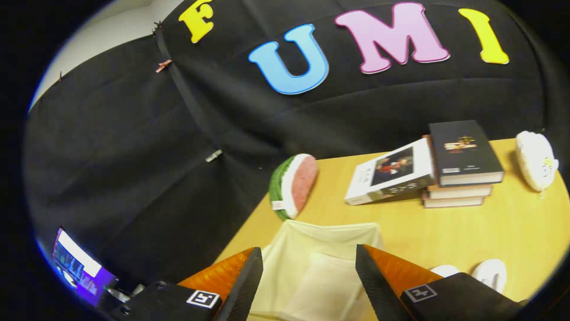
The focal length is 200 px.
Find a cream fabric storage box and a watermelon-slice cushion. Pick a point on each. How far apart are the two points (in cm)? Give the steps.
Cream fabric storage box: at (318, 270), depth ≈ 39.9 cm
Watermelon-slice cushion: at (294, 185), depth ≈ 61.4 cm
Gap in the image plane ≈ 22.1 cm
Depth gap = 61.4 − 39.9 = 21.5 cm
Distance = √(gap in the image plane² + depth gap²) = √(22.1² + 21.5²) = 30.8 cm
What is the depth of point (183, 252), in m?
0.764
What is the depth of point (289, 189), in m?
0.598
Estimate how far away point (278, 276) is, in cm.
33.6
